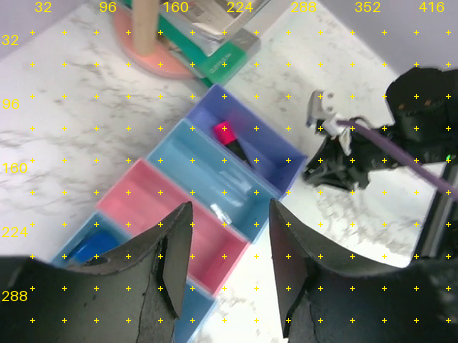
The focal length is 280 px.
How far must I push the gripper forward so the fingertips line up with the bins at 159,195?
5.6 inches ahead.

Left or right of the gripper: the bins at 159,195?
left

